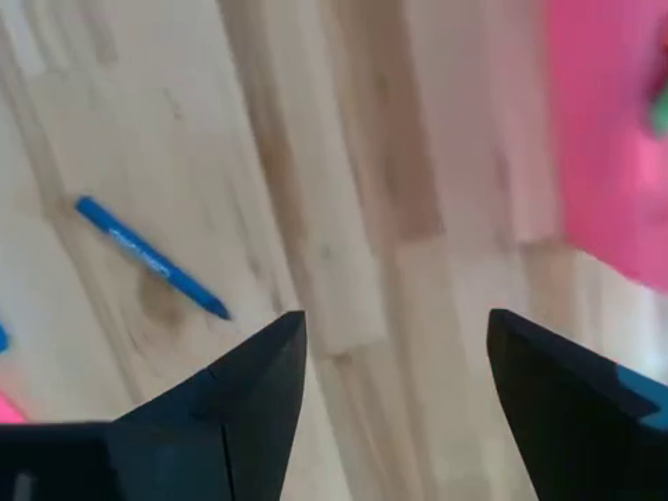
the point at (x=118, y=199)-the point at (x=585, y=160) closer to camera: the point at (x=118, y=199)
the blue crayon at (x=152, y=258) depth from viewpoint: 8.6 inches
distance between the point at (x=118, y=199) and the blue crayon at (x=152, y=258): 1.2 inches
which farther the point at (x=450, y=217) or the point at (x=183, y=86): the point at (x=450, y=217)
